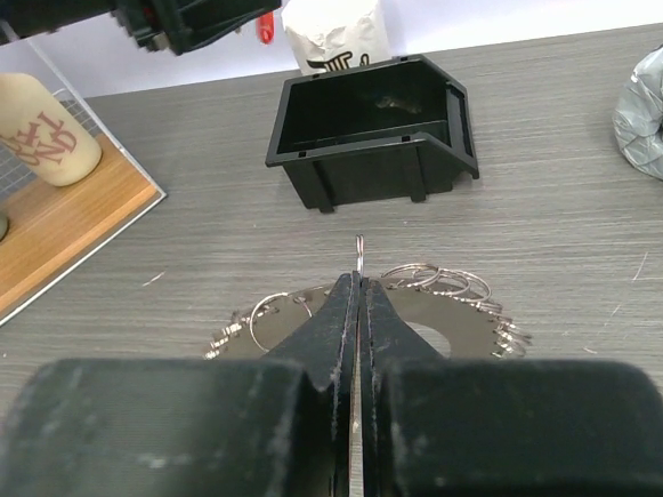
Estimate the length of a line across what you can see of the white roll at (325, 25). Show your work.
Physical size ≈ 10.1 cm
Opposite edges: (287, 33), (382, 14)
Apparent size = sqrt((382 - 287)^2 + (33 - 14)^2) = 97 px
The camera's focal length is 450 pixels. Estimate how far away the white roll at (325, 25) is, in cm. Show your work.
Depth = focal length * physical size / apparent size = 450 * 10.1 / 97 = 46.9 cm
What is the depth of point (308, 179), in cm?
40.3
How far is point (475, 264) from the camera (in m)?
0.369
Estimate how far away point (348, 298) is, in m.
0.121
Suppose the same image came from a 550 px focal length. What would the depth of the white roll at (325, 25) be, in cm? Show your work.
Depth = focal length * physical size / apparent size = 550 * 10.1 / 97 = 57.3 cm
